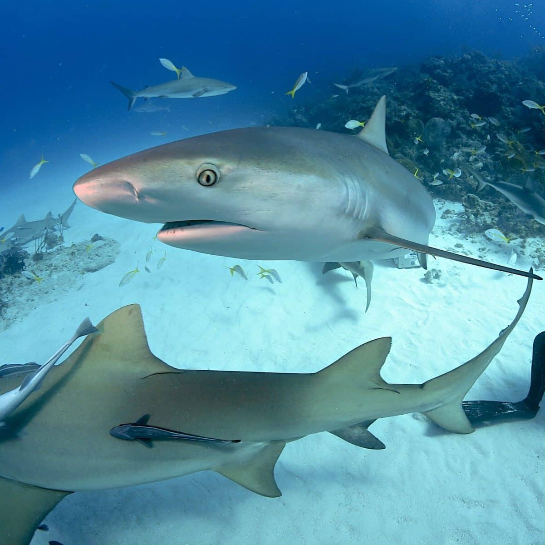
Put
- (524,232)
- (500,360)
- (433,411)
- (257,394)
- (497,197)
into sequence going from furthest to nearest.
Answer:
1. (497,197)
2. (524,232)
3. (500,360)
4. (433,411)
5. (257,394)

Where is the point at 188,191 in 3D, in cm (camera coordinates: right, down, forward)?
(-33, -32, 127)

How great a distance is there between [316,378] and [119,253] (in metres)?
6.92

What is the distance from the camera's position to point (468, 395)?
10.8ft

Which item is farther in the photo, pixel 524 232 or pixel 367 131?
pixel 524 232

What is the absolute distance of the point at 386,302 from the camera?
15.6 ft

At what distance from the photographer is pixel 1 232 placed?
38.1 feet

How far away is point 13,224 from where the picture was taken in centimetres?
1403

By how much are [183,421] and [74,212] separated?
42.1 feet

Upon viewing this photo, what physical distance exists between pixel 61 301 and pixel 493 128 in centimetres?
1268

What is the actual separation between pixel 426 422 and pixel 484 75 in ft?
52.8

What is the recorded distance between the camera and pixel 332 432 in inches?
78.7

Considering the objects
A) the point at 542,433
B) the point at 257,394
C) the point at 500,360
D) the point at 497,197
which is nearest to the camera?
the point at 257,394

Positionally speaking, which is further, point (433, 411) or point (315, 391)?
point (433, 411)

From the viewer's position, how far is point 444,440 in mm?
2936

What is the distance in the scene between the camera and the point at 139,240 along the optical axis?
26.2 feet

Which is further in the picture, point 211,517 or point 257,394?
point 211,517

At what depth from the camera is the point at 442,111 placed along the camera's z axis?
32.6 feet

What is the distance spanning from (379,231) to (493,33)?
280ft

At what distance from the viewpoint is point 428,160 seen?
915cm

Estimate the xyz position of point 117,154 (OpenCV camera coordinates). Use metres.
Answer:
(-11.74, -8.93, 24.20)

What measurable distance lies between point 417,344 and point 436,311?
81cm

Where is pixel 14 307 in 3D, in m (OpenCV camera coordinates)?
(-4.93, 0.67, 6.09)
